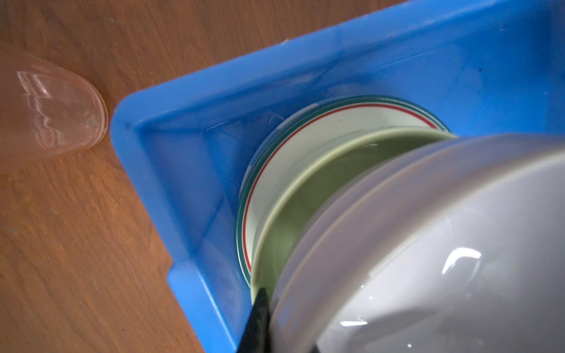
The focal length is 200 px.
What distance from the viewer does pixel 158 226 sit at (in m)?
0.10

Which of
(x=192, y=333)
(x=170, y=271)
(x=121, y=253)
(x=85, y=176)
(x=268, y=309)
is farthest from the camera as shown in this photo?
(x=192, y=333)

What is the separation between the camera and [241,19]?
163 mm

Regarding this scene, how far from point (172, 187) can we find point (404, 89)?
0.21m

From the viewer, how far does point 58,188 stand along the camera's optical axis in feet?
0.60

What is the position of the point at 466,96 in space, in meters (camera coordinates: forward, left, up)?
(0.193, -0.184, 0.080)

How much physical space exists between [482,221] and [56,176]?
311 mm

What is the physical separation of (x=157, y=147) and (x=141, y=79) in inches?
4.35

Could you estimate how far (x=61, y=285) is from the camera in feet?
0.68

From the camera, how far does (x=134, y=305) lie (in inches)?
8.66

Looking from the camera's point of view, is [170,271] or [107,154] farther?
[107,154]

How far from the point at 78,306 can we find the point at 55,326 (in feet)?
0.12

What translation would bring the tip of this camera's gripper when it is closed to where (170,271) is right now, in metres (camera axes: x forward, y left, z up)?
(0.013, 0.056, 0.007)

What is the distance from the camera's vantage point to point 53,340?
0.22 meters

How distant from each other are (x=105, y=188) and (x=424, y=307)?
0.876 feet

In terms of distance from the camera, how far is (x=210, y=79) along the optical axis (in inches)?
3.34

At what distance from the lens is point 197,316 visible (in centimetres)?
11.5

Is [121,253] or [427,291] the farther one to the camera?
[121,253]

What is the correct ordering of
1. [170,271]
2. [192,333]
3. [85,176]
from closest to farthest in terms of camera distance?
[170,271], [85,176], [192,333]

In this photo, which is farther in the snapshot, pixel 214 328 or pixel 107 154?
pixel 107 154

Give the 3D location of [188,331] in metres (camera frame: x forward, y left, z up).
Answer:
(0.237, 0.106, -0.164)

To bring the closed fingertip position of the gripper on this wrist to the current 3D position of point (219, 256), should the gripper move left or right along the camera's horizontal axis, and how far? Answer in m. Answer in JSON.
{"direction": "left", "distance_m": 0.038}

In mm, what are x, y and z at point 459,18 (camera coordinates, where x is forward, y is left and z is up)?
(91, -84, 71)

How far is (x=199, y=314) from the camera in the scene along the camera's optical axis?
0.376 feet

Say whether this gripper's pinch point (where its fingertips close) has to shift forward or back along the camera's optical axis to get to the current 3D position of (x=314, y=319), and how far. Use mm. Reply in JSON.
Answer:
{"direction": "back", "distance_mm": 40}

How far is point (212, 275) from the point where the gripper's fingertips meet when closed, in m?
0.04

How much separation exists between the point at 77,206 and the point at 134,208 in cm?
5.1
